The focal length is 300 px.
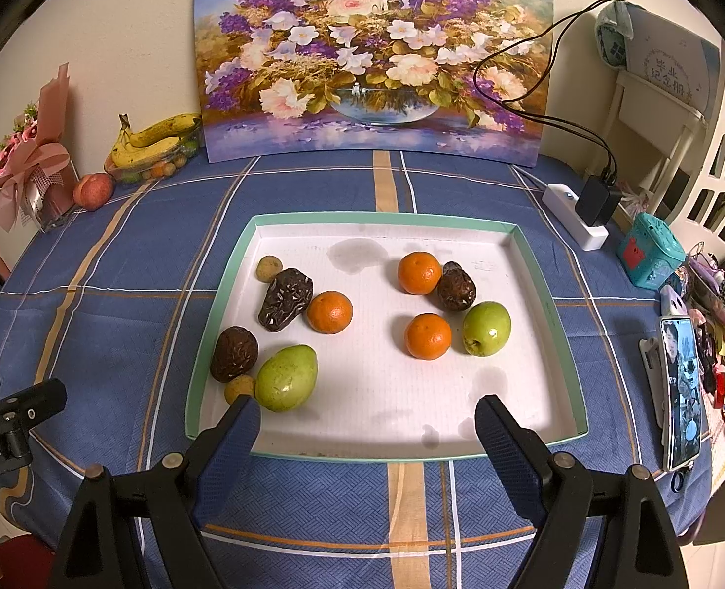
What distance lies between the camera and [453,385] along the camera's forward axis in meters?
0.219

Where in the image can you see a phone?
(683, 392)

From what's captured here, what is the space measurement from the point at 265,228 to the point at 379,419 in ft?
0.746

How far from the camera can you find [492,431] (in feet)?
0.289

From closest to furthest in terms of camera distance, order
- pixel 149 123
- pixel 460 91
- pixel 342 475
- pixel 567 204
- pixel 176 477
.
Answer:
pixel 176 477, pixel 342 475, pixel 567 204, pixel 460 91, pixel 149 123

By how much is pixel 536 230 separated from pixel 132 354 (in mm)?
485

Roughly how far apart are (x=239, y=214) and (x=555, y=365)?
38.3cm

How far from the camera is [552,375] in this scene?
0.718 feet

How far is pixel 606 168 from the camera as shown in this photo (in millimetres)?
267

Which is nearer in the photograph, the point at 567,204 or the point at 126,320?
the point at 126,320

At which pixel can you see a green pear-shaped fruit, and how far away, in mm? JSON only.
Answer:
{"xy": [287, 378], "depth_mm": 187}

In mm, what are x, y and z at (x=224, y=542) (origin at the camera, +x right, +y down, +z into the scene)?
(-97, 167, 138)

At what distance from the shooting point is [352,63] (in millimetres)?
364

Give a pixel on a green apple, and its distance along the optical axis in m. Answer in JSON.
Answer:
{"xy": [487, 329], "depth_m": 0.210}

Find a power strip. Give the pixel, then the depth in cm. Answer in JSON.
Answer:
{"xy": [570, 216], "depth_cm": 34.3}

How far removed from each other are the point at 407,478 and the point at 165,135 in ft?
2.059

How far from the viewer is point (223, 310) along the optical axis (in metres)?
0.242

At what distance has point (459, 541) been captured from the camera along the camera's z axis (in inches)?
5.65

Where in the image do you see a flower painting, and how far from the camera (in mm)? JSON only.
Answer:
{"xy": [372, 66], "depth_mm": 368}

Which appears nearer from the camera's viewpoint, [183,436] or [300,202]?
[183,436]

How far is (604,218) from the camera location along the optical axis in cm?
30.4

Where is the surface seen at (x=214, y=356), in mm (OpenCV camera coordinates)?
(-115, 47, 211)
